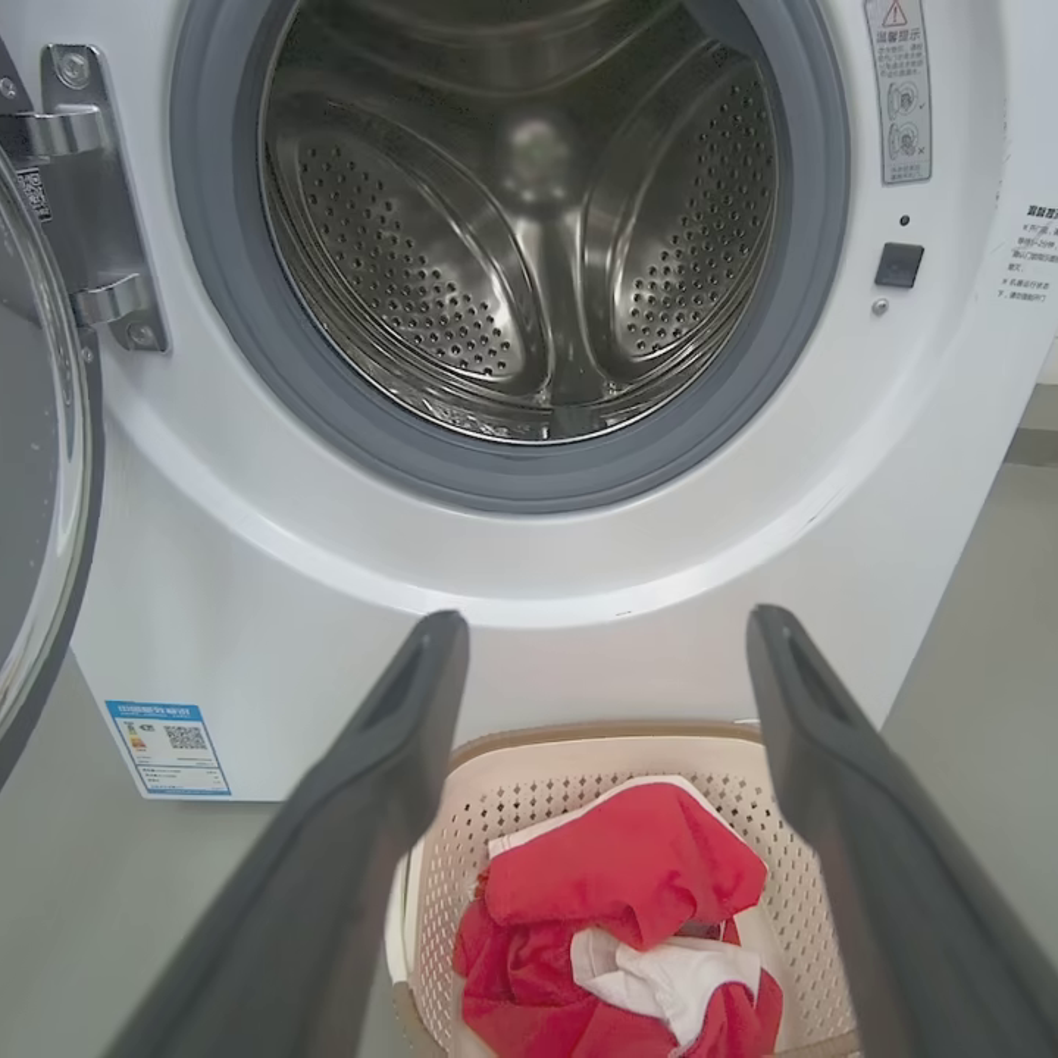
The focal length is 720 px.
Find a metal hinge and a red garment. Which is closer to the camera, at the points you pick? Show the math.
Metal hinge: pixel (59, 141), depth: about 30.3 cm
Red garment: pixel (641, 869), depth: about 43.7 cm
Compare the depths: 30.3 < 43.7
Closer: metal hinge
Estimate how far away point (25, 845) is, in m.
0.55
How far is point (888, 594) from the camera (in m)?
0.49
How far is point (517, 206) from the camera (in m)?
0.64
